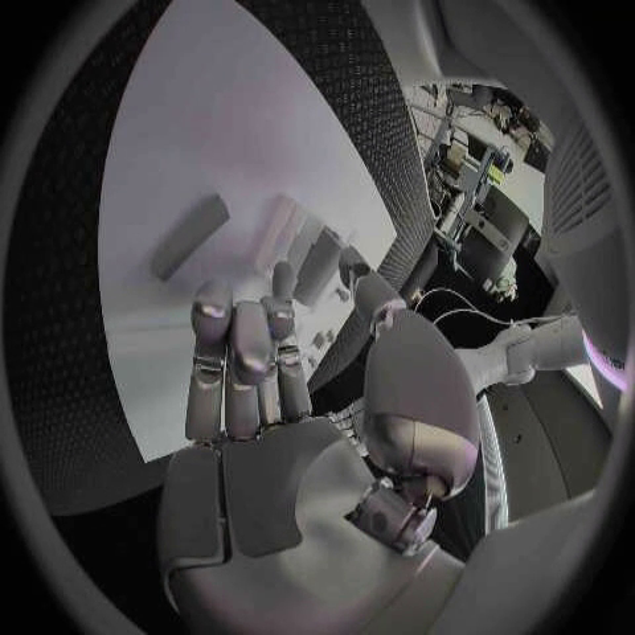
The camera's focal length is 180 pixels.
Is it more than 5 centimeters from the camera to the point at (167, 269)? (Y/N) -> Y.
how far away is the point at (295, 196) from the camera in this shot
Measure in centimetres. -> 12.6 centimeters.
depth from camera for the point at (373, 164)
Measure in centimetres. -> 16.5 centimeters.
